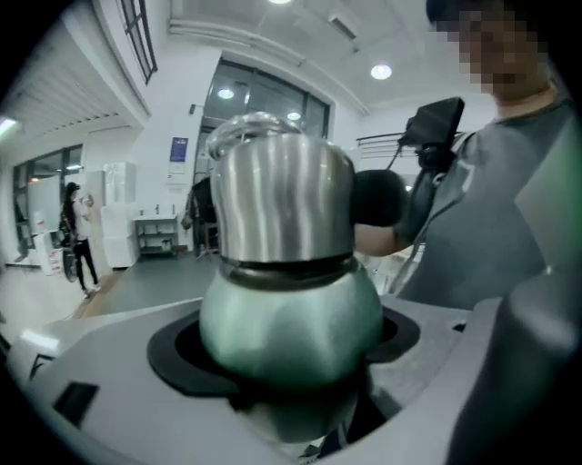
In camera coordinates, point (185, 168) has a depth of 207 centimetres.
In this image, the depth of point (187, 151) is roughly 199 centimetres.
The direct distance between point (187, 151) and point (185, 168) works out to 34 centimetres.
